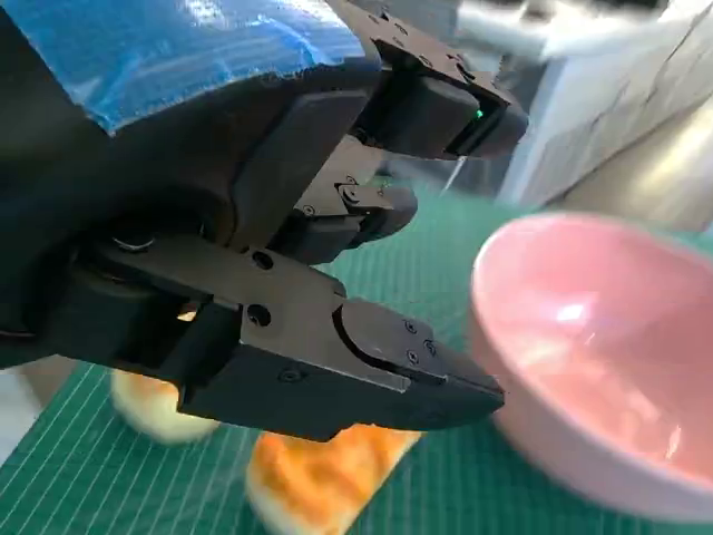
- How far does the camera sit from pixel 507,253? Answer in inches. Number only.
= 10.8
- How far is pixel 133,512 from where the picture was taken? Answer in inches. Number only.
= 8.6
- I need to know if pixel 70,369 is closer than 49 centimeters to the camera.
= yep
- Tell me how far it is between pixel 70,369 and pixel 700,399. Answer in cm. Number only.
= 38.7
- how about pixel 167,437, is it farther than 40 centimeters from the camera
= nope
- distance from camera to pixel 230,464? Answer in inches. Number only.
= 9.5
